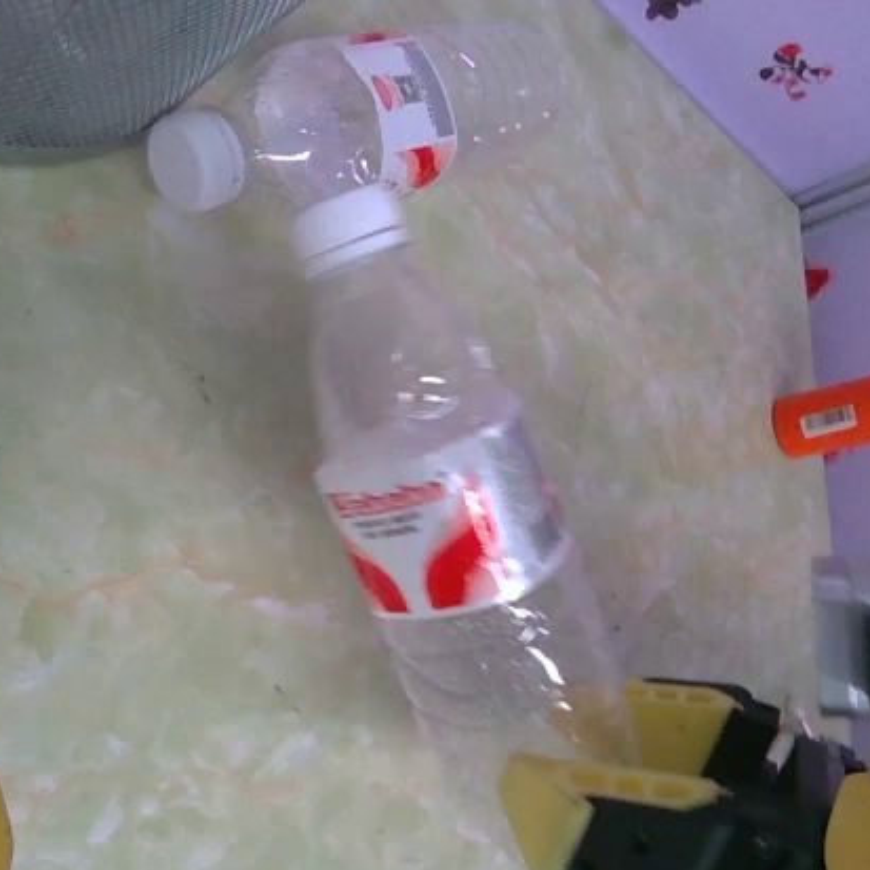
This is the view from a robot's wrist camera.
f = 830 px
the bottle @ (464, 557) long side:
18.0 cm.
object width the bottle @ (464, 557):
6.1 cm.
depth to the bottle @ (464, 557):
23.4 cm.
